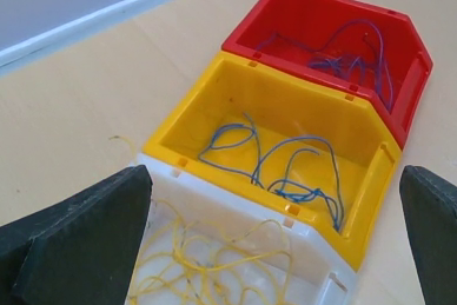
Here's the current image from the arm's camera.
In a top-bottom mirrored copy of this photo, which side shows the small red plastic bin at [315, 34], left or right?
Right.
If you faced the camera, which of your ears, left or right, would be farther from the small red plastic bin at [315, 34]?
Right.
